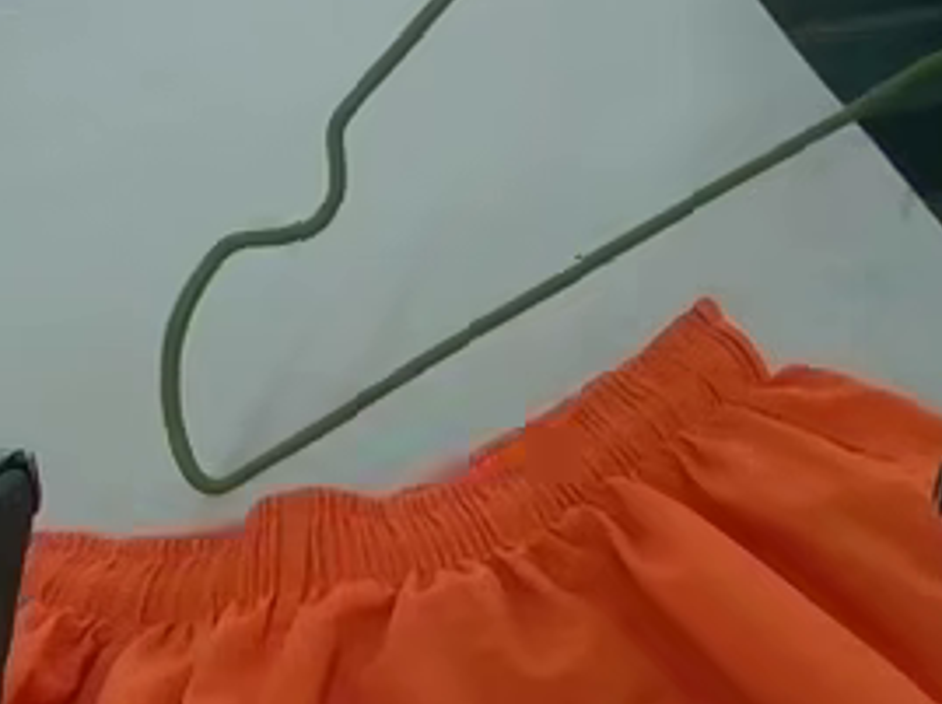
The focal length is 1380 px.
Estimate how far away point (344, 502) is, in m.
0.336
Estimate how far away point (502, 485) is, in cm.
32.7
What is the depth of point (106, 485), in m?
0.390
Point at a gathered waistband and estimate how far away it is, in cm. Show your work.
Pixel: (313, 541)
Edges: (77, 612), (764, 369)
Size in pixels = sqrt((764 - 77)^2 + (612 - 369)^2) = 729 px
Actual size ≈ 17.4 cm
Distance from the camera = focal length * actual size / size in pixels = 1380 * 17.4 / 729 = 32.9 cm
